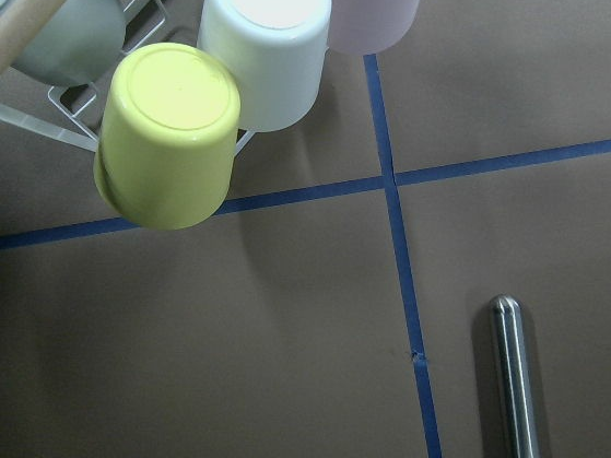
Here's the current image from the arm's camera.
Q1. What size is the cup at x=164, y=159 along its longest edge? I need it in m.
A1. approx. 0.098 meters

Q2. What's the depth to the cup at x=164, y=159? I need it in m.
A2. approx. 0.232 meters

